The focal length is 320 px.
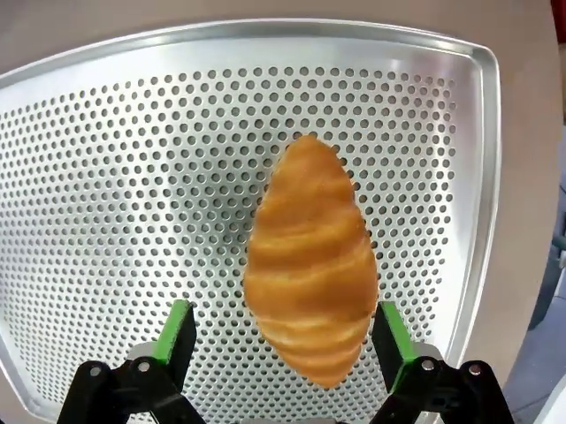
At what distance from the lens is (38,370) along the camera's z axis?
203mm

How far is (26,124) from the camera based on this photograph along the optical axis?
15.5 centimetres

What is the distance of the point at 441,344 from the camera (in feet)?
0.679

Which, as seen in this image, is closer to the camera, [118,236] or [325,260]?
[325,260]

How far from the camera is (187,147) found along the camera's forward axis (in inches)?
6.52

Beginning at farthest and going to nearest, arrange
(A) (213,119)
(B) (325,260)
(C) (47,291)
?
(C) (47,291)
(A) (213,119)
(B) (325,260)

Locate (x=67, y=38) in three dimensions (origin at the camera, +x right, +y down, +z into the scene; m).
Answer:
(-0.135, -0.112, 0.144)

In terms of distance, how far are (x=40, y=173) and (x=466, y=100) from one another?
0.272 m

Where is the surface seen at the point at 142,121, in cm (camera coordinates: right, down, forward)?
(-7.8, -5.3, 16.1)

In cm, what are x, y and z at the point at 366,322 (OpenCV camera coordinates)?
(4.2, 5.3, 15.3)

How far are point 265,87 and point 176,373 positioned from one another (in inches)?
5.59

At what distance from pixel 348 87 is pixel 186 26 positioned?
0.093 metres

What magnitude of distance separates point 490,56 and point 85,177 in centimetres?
25.5

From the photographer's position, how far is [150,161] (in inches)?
6.55

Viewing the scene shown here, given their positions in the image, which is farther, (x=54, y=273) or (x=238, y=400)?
(x=238, y=400)

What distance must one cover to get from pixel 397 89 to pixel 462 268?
12.3 cm

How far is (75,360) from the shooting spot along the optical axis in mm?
199

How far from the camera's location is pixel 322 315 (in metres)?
0.140

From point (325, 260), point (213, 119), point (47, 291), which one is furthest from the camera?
point (47, 291)

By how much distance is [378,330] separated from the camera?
12.5cm

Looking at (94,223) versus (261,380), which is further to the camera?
(261,380)

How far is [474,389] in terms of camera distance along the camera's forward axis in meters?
0.072

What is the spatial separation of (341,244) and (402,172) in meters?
0.066
